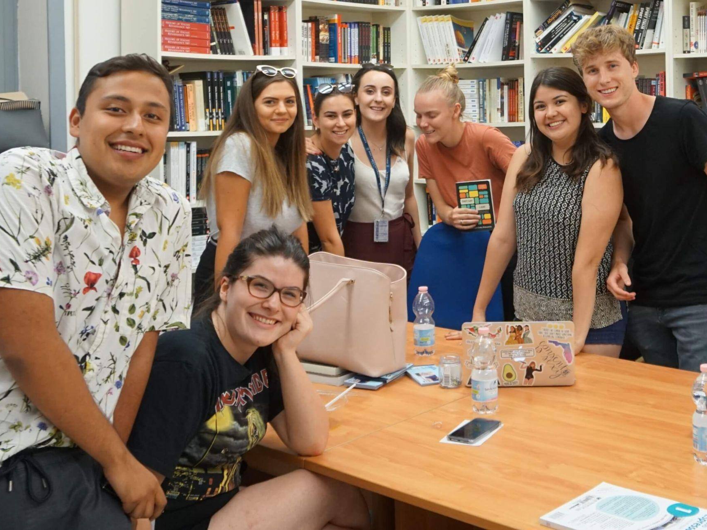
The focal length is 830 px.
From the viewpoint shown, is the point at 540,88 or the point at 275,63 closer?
the point at 540,88

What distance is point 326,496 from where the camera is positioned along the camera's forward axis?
1.95 m

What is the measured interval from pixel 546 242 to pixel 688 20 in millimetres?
2500

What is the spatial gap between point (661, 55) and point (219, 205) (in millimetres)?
3119

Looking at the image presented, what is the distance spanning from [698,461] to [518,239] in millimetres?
1120

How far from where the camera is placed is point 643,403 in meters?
2.17

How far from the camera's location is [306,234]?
312cm

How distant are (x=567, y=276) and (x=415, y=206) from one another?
4.16 ft

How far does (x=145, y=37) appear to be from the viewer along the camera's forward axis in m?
4.13

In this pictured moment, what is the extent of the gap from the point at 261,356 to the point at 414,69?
12.1 ft

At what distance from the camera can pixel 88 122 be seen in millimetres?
1471

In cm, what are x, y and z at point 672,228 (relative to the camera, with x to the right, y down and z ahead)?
(100, -12, 260)

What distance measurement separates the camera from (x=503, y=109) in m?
5.21

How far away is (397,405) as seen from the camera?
2.24 m

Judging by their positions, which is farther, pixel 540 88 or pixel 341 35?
pixel 341 35

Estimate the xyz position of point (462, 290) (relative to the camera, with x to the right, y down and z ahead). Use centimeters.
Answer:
(42, 10, 317)

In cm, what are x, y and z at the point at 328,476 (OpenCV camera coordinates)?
(-6, 50, 195)

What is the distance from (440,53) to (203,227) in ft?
6.23

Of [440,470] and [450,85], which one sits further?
[450,85]

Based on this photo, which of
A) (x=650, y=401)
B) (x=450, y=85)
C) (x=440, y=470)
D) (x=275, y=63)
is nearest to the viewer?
(x=440, y=470)

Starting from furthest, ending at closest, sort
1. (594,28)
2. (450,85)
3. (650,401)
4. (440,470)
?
(450,85)
(594,28)
(650,401)
(440,470)

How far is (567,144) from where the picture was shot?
8.59 ft

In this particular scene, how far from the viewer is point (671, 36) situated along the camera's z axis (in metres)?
4.43
